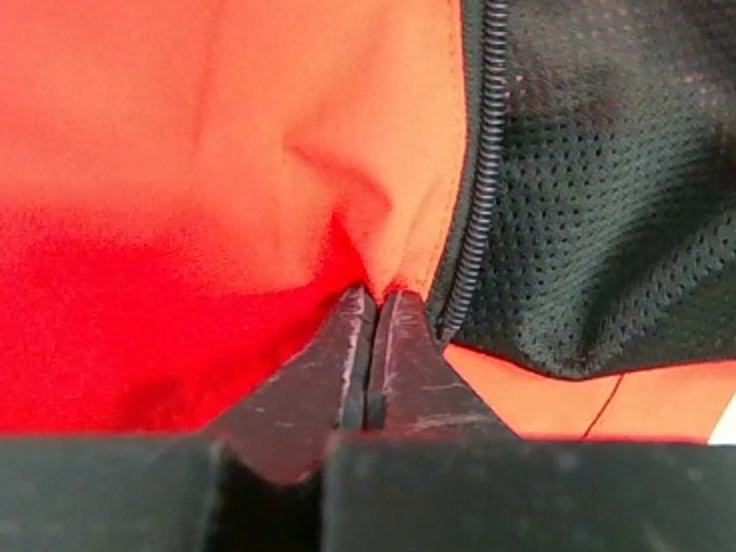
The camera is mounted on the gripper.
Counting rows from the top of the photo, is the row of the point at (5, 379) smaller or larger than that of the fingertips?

larger

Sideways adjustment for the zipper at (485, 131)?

right 1.9 cm

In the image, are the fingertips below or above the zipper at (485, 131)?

below

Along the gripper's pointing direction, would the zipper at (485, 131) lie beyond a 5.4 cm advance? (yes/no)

no

